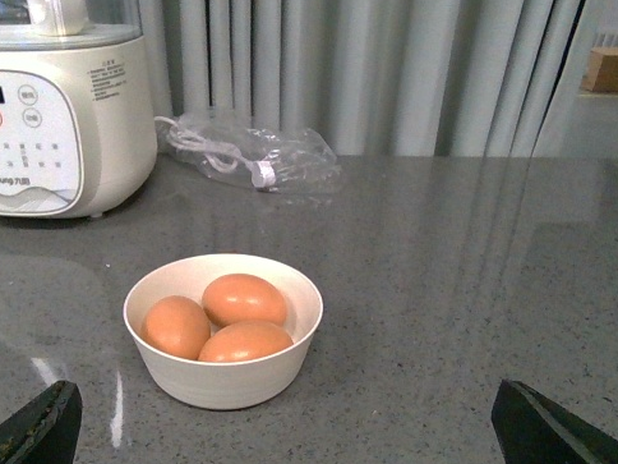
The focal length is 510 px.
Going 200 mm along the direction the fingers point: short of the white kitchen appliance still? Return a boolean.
true
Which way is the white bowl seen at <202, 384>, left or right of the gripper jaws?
left
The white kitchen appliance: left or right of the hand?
left
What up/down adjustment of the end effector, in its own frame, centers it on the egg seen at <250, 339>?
98 mm down
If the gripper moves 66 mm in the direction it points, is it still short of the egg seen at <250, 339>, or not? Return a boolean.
true
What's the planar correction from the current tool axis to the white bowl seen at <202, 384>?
26 mm to the left, 113 mm down
